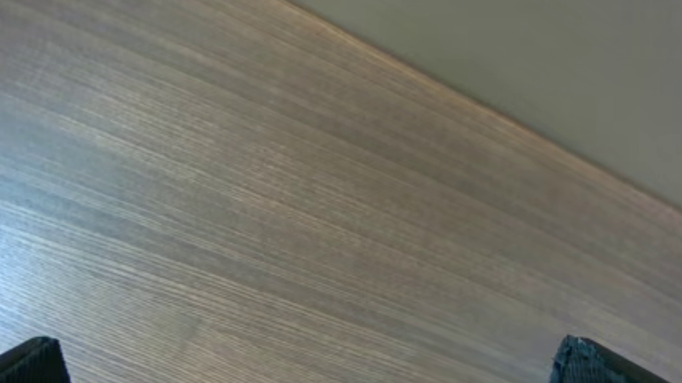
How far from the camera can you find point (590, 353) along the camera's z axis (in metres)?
0.088

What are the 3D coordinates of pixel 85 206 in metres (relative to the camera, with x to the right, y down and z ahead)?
(-0.177, 0.010, 0.349)

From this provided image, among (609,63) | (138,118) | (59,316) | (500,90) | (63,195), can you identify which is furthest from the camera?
(500,90)

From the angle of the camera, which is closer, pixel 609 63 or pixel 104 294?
pixel 104 294

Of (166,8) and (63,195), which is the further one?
(166,8)

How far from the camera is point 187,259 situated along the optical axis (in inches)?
14.21

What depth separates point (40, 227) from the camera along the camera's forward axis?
13.20 inches

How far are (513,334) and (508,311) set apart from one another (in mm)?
18

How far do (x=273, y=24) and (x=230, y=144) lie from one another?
125 mm

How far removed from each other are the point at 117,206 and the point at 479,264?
0.289 m

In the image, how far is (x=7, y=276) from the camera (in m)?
0.319

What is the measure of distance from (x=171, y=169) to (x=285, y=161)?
0.088 meters

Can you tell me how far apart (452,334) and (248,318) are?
161 millimetres

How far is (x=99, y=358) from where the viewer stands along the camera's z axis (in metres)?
0.322

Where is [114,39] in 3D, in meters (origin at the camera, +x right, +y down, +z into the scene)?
(-0.179, -0.120, 0.397)

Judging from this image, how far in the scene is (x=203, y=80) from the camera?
0.411 metres

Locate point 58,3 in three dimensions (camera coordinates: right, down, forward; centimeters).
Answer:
(-22.2, -14.7, 39.1)

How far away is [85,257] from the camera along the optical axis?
1.110 feet

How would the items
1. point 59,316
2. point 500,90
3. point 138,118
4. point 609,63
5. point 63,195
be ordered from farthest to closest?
point 500,90 → point 609,63 → point 138,118 → point 63,195 → point 59,316

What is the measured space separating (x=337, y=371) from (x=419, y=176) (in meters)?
0.176

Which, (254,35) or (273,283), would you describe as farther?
(254,35)

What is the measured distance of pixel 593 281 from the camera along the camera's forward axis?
474 mm

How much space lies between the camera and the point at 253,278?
14.65 inches
